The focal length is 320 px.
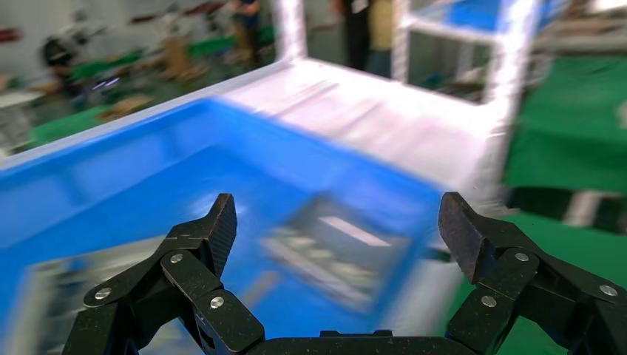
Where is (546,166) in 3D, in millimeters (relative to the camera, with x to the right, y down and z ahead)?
(754, -51, 1034)

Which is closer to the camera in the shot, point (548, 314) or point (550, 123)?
point (548, 314)

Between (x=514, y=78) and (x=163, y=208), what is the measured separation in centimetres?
62.4

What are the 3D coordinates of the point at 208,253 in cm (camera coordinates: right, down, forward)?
(-4.0, 2.7, 12.2)

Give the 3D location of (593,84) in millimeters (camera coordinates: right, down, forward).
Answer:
(1072, -373, 1225)

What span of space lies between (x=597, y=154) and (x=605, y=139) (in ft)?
0.176

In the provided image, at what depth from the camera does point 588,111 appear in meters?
1.041

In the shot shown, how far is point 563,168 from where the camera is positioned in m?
1.016

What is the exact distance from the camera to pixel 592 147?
0.952m

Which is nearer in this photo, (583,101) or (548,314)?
(548,314)

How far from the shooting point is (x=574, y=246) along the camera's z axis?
0.595m

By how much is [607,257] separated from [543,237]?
0.097 m

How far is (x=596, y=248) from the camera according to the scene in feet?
1.928

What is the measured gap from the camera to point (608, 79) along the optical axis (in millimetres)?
1256

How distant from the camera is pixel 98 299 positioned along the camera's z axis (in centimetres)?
9.1

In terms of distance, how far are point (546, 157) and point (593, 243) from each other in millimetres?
518

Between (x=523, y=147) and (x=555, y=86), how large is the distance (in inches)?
16.23

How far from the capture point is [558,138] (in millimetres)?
980

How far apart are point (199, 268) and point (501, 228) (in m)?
0.112

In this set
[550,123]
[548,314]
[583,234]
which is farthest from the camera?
[550,123]

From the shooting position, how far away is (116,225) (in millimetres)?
418

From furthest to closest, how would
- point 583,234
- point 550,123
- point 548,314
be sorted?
point 550,123, point 583,234, point 548,314
